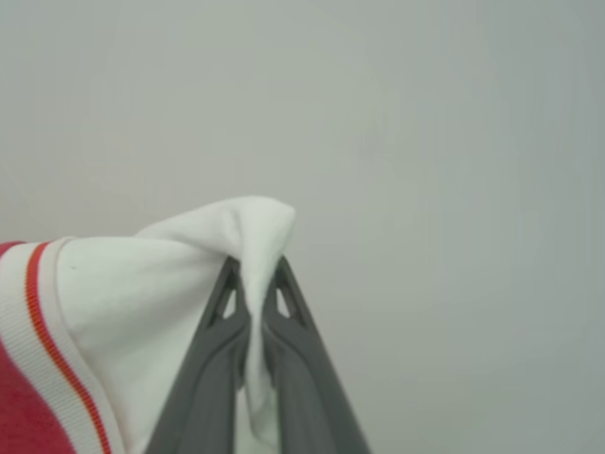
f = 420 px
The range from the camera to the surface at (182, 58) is 30.5cm.
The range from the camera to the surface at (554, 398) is 37.9cm.
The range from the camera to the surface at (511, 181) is 34.2cm.
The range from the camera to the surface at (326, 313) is 35.6cm.
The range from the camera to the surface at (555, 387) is 37.7cm.
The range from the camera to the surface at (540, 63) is 29.0cm.
